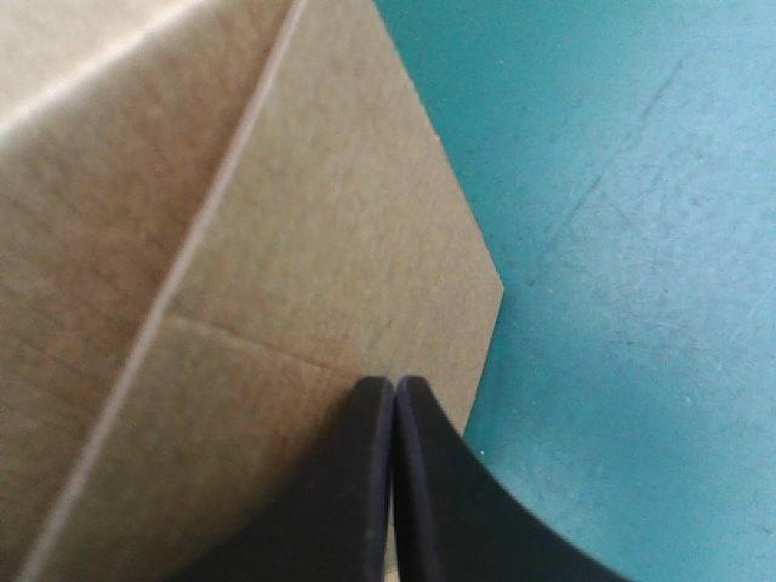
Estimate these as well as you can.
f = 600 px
How far across, left or right, is the board at x=243, y=266 from the jaws? Tell me briefly.
Answer:
0.8 inches left.
the depth at the board at x=243, y=266? Tell me briefly.
Answer:
Looks like 3.1 inches.
From the wrist camera's point of view, how high or low is the board at x=243, y=266 relative to the gripper's aim? Tell me briefly.
Answer:
Approximately 1.8 inches up.
